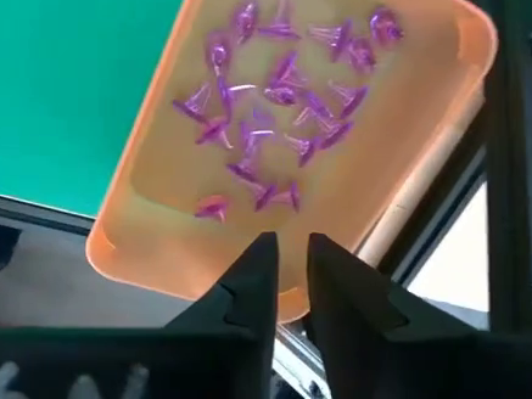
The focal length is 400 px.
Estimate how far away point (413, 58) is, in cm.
22.6
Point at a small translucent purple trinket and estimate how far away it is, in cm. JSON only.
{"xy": [352, 95], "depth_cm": 23.9}
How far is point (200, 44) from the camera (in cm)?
21.6
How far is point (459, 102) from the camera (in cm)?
18.8
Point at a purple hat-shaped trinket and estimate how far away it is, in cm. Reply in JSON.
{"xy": [246, 11], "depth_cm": 21.2}
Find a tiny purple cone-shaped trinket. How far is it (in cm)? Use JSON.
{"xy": [332, 35], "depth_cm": 22.3}
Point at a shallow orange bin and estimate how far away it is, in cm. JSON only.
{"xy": [162, 251], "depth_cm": 24.2}
